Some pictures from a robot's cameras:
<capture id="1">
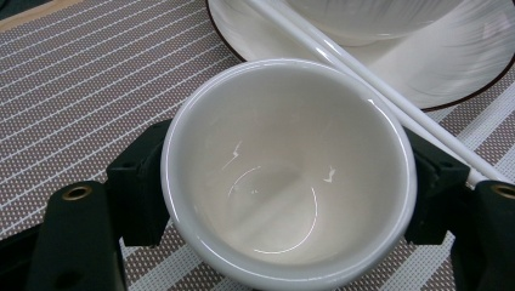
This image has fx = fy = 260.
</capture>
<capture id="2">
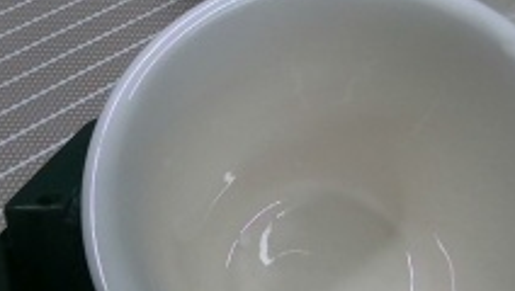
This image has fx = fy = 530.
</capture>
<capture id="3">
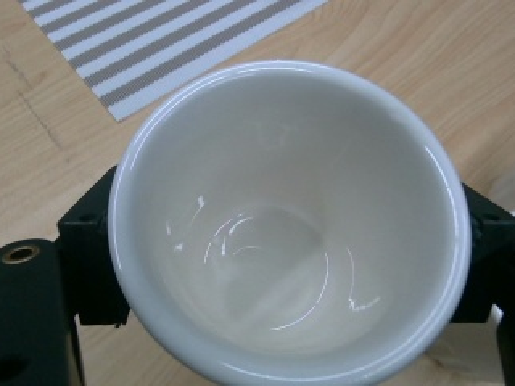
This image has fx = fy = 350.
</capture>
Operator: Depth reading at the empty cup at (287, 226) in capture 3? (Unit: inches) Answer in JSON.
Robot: {"answer_in": 4.3}
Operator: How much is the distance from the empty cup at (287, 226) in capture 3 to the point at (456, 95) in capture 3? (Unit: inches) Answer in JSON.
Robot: {"answer_in": 8.2}
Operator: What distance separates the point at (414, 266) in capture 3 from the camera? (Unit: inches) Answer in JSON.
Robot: {"answer_in": 3.2}
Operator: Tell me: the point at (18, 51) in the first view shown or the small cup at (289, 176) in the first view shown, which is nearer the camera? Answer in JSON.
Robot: {"answer": "small cup at (289, 176) in the first view shown"}
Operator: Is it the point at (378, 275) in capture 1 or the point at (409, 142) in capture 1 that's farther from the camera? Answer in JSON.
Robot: {"answer": "point at (378, 275) in capture 1"}
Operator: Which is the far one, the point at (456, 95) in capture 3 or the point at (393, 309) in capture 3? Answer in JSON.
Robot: {"answer": "point at (456, 95) in capture 3"}
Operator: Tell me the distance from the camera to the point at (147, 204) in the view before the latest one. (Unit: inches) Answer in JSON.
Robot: {"answer_in": 3.4}
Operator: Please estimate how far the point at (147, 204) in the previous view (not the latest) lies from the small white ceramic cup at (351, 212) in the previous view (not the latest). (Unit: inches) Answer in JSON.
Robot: {"answer_in": 1.7}
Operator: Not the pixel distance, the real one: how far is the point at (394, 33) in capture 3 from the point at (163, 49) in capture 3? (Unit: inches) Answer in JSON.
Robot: {"answer_in": 7.1}
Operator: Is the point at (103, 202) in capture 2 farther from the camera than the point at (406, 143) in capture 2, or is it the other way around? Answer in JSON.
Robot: {"answer": "point at (406, 143) in capture 2"}
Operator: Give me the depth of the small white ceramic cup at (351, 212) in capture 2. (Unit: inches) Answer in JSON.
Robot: {"answer_in": 4.2}
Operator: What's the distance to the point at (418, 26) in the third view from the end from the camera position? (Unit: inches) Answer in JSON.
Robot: {"answer_in": 5.0}
